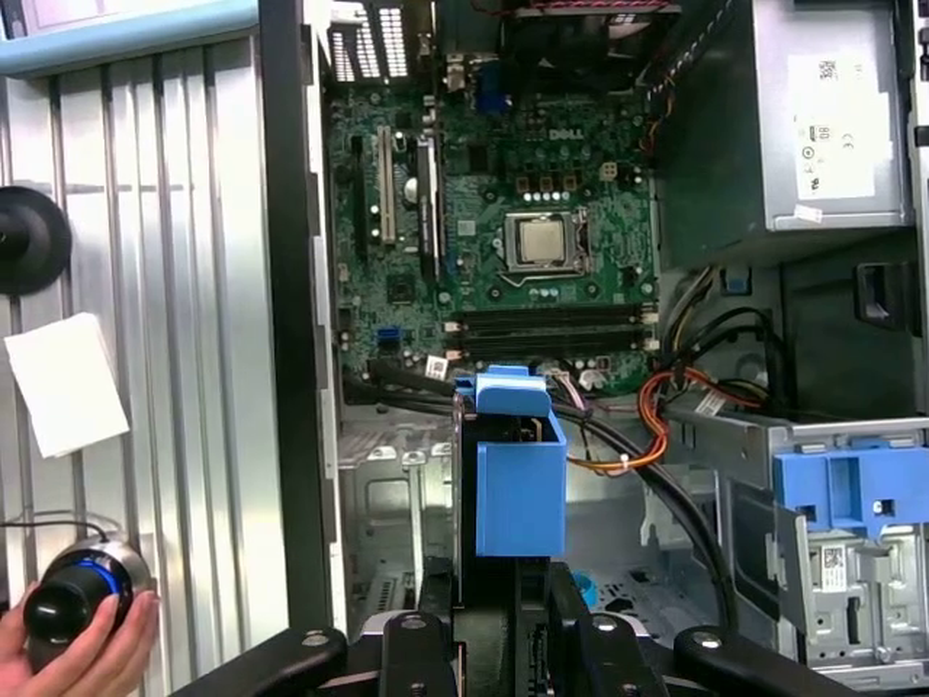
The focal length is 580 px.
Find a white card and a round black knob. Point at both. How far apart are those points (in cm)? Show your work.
White card: pixel (60, 362), depth ≈ 43.6 cm
Round black knob: pixel (63, 606), depth ≈ 38.8 cm
Difference across the image ≈ 17.0 cm
Depth difference = 43.6 - 38.8 = 4.8 cm
Distance = √(difference across the image² + depth difference²) = √(17.0² + 4.8²) = 17.7 cm
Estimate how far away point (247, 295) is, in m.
0.45
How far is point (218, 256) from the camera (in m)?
0.45
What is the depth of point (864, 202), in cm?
30.6
